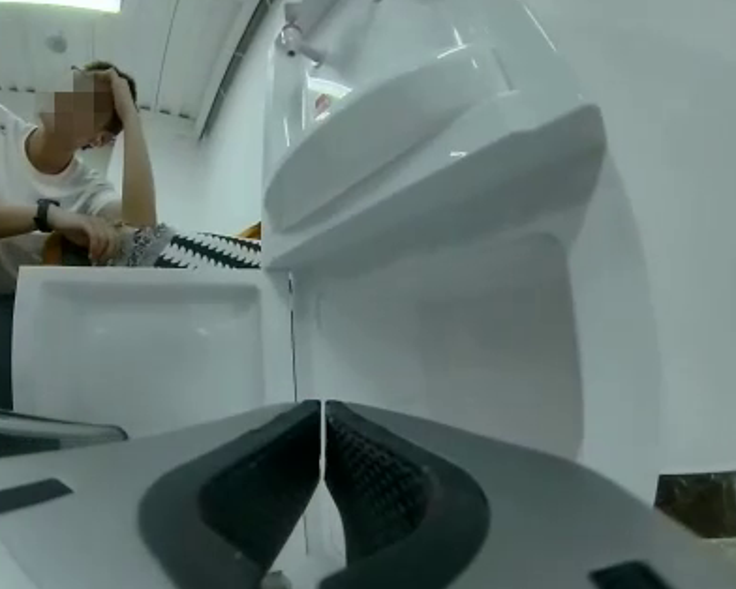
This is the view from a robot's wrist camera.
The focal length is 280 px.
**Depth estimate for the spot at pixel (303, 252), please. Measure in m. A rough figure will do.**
That's 0.24 meters.

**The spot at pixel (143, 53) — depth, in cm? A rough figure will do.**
About 156 centimeters.

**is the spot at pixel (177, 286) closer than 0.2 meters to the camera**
No.

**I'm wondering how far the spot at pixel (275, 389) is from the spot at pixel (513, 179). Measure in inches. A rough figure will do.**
It's about 11 inches.

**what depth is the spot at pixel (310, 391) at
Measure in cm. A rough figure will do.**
The depth is 29 centimeters.

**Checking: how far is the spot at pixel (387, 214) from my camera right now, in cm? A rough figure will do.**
Approximately 17 centimeters.

